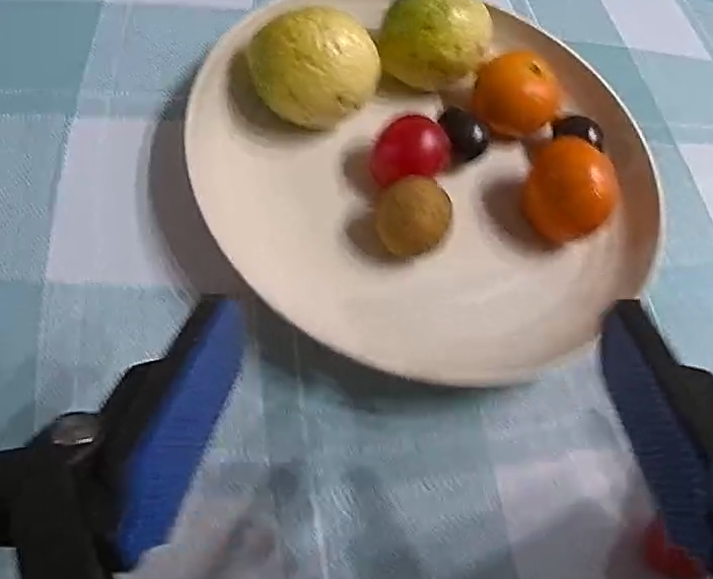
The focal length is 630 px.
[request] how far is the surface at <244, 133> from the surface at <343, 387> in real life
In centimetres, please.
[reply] 11
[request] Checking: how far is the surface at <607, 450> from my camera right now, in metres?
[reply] 0.22
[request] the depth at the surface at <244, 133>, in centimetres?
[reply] 24
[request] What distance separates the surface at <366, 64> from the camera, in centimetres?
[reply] 23
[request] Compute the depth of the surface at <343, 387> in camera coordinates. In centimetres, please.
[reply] 21
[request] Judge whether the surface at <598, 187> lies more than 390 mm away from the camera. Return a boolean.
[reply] False
